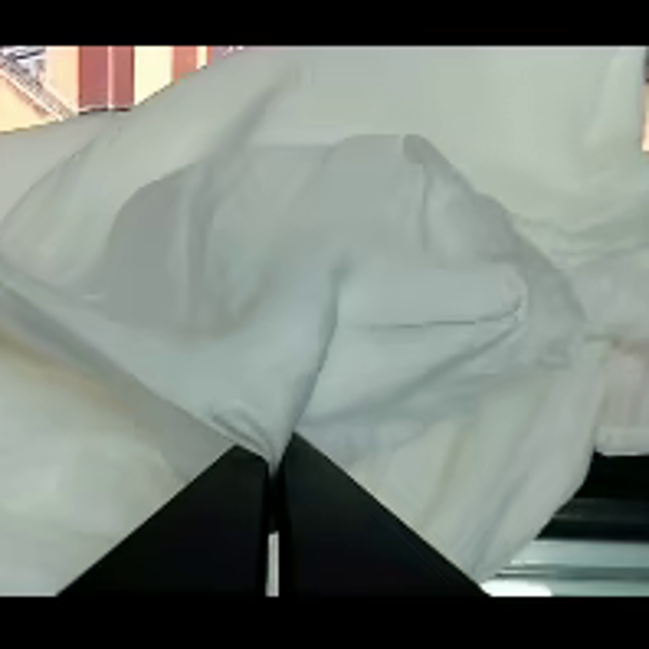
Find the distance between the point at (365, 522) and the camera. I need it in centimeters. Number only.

12.1

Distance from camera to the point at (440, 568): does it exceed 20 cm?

no

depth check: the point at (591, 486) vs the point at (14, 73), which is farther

point at (591, 486)

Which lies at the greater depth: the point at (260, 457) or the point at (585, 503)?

point at (585, 503)

